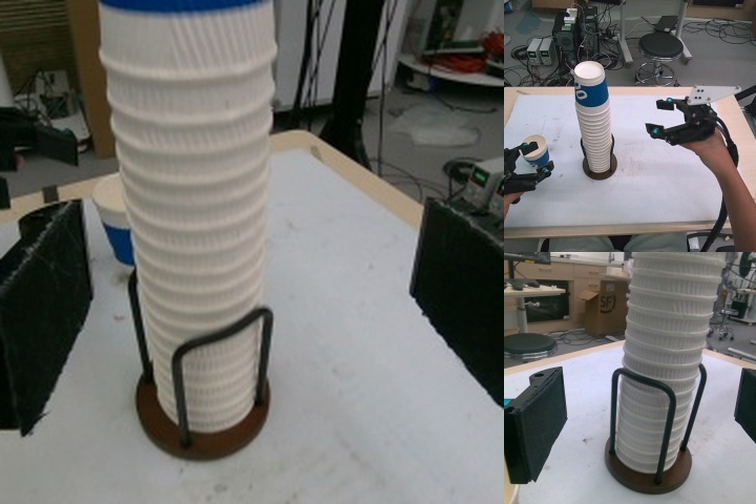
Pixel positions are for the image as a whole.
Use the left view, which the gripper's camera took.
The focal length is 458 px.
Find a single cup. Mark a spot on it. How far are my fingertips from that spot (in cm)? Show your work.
Where the fingertips would meet: at (252, 278), depth ≈ 11.2 cm
Single cup: at (112, 217), depth ≈ 43.2 cm
Ahead = object depth − fingertip depth = 43.2 − 11.2 = 32.0 cm
Right of the fingertips ≈ -10.7 cm
Down from the fingertips ≈ -3.8 cm
Distance = √(ahead² + right² + down²) = √(32.0² + (-10.7)² + (-3.8)²) = 34.0 cm
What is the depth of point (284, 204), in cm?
59.3
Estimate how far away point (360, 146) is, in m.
1.477
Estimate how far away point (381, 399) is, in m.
0.368
